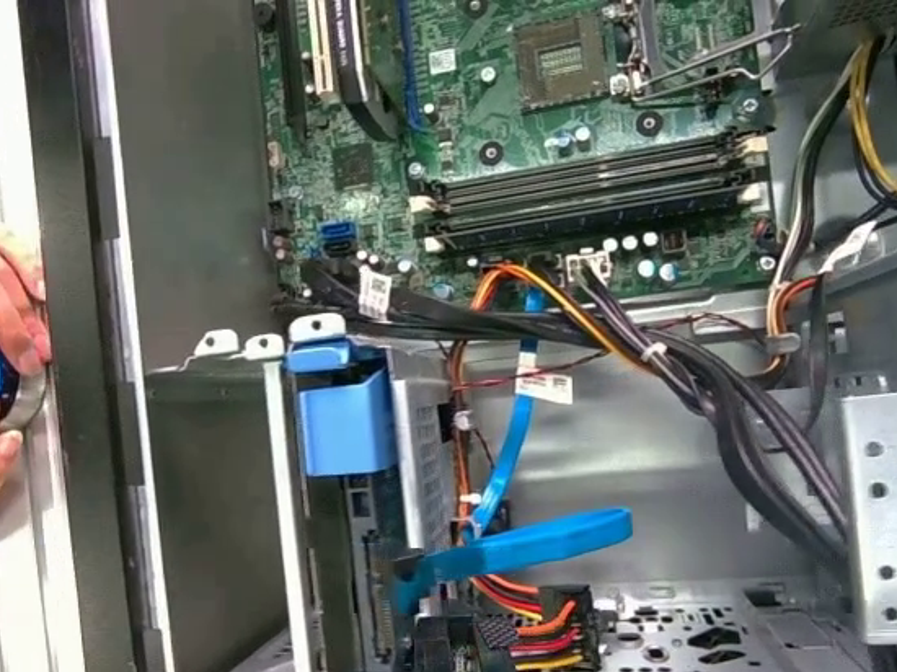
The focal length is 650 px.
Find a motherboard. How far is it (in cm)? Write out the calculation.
Pixel: (454, 137)
Edges: (268, 150), (765, 150)
Span in the image = 765 - 268 = 497 px
Real span ~ 24.2 cm
Distance from the camera = focal length * real span / span in the image = 650 * 24.2 / 497 = 31.6 cm
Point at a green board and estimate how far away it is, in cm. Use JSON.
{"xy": [338, 175], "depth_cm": 34.1}
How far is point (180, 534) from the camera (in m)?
0.237
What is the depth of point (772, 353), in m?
0.277
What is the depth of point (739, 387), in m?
0.235
